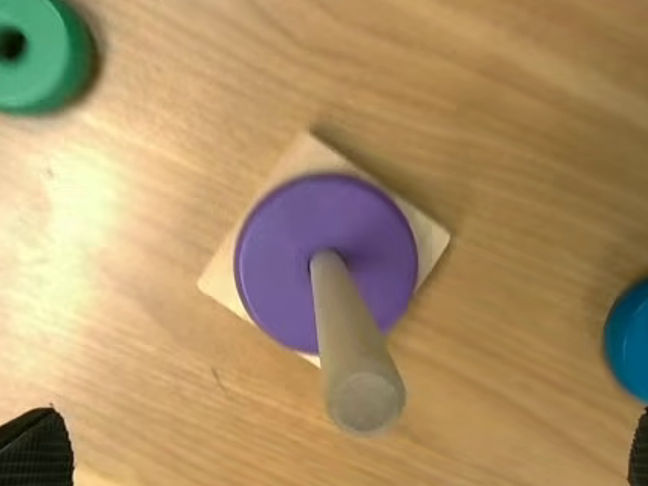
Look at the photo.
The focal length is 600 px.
Can you tell how far the peg at pixel (351, 342) is from the camera? Round it. Spell it out. Six inches
If I'm looking through this camera, how far away is pixel (484, 426)? Round it. Spell it out. Twelve inches
From this vantage point, how far off is pixel (212, 48)? Round it. Spell it out. Eleven inches
how far away is pixel (63, 380) from the camera in this shot
Round it. Spell it out. Eleven inches
Check whether the distance from the camera to pixel (98, 442) exceeds 20 inches. Answer yes or no. No
How much distance lies between the peg at pixel (351, 342) and pixel (63, 380), point to point? Round it. Spell it out. Eight inches
